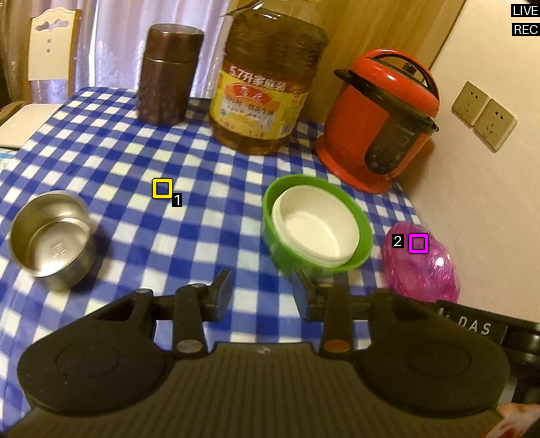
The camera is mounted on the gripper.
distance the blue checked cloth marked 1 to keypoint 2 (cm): 44.8
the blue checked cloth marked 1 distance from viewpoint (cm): 35.0
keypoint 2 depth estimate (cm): 39.8
